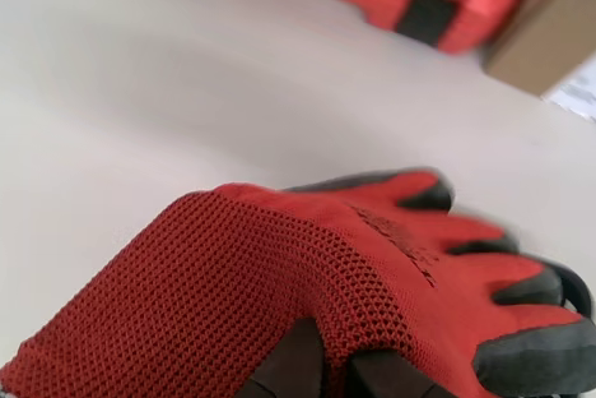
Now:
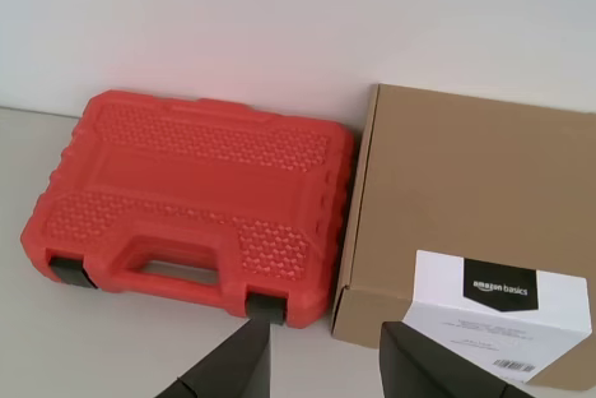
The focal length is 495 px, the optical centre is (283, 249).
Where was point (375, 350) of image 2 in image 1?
[533, 95]
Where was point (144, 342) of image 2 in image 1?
[259, 45]
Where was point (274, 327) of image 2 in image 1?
[418, 50]
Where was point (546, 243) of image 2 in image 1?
out of view
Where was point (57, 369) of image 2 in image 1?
[153, 61]
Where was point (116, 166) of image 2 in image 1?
out of view
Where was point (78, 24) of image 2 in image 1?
out of view
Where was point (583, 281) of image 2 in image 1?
out of view
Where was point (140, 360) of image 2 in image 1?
[254, 65]
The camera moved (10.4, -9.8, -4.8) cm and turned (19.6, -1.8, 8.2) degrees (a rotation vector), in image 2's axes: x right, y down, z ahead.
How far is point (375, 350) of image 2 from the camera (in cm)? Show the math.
In image 1: (533, 95)
Lens distortion: small
With the camera's turn undone = (533, 95) rotated by (-19.6, 1.8, -8.2) degrees = (526, 234)
Parallax in x = 526 - 375 = 151 px
Pixels from centre = 526 - 283 = 243 px
Depth = (focal length * move right - pixels from centre * move ahead) / parallax = (495 * 10.4 - 243 * (-4.8)) / 151 = (5148 - (-1166.4)) / 151 = 6314.4 / 151 = 41.8 cm
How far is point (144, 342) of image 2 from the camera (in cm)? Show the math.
In image 1: (259, 45)
Lens distortion: small
With the camera's turn undone = (259, 45) rotated by (-19.6, 1.8, -8.2) degrees = (261, 228)
Parallax in x = 261 - 144 = 117 px
Pixels from centre = 261 - 283 = -22 px
Depth = (focal length * move right - pixels from centre * move ahead) / parallax = (495 * 10.4 - (-22) * (-4.8)) / 117 = (5148 - 105.6) / 117 = 5042.4 / 117 = 43.1 cm
